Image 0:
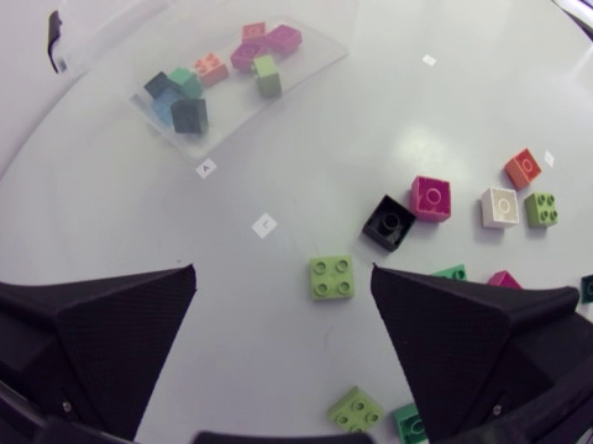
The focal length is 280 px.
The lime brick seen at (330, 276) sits 202 millimetres from the camera.
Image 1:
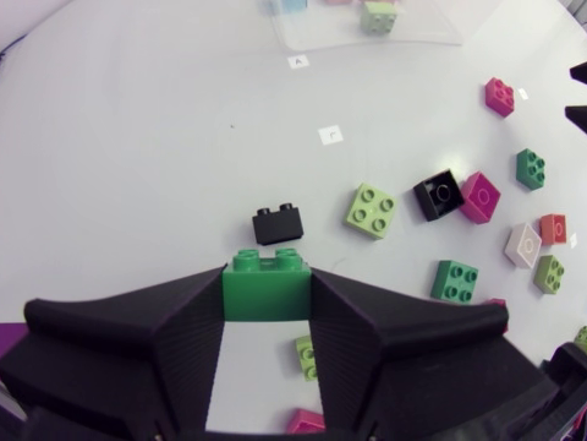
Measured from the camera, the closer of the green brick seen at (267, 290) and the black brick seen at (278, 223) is the green brick.
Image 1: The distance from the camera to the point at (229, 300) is 97 millimetres.
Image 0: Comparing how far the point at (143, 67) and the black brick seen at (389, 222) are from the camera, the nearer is the point at (143, 67).
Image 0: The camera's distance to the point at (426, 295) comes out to 72 millimetres.
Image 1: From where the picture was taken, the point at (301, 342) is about 187 millimetres away.
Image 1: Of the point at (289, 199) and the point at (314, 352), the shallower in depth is the point at (314, 352).
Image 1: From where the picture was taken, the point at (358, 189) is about 205 millimetres away.
